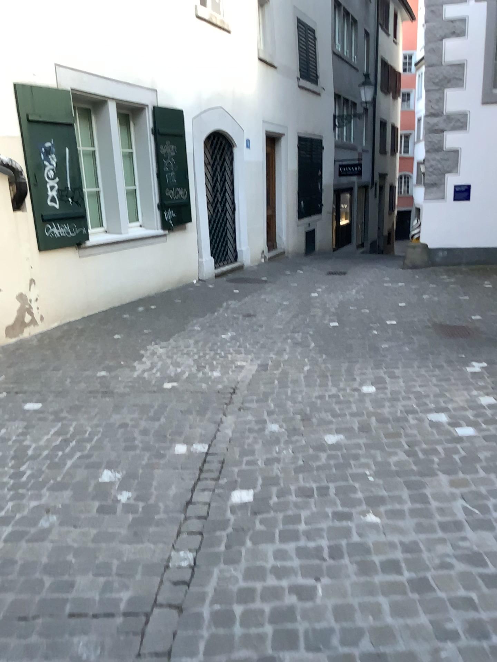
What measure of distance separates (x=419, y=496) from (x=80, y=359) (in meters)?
3.26

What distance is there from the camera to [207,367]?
458 cm

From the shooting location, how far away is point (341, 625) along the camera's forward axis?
1.73 meters

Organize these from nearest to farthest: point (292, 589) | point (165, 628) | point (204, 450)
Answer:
point (165, 628) → point (292, 589) → point (204, 450)

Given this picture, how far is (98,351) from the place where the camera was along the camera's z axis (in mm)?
4996

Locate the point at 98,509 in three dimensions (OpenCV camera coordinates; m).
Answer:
(-0.68, 0.85, 2.52)

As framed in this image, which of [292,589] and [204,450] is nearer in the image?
[292,589]

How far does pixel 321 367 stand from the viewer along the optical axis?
14.3ft

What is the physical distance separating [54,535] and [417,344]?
3.43m

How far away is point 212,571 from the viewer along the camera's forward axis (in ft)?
6.80

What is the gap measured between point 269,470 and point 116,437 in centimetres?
102

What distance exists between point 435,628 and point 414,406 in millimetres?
1848

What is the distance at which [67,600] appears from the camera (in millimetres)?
1945

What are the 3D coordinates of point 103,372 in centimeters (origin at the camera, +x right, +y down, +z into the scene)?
(-117, 39, 445)

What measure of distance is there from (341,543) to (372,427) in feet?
3.68

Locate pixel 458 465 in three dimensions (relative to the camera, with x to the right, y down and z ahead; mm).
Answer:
(1020, 687, 2660)

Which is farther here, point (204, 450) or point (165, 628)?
point (204, 450)

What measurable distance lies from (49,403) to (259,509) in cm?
198

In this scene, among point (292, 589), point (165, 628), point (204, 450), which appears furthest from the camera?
point (204, 450)

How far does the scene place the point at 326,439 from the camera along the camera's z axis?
3.08 meters

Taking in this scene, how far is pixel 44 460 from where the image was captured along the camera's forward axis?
3.00m

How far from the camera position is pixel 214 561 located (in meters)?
2.13
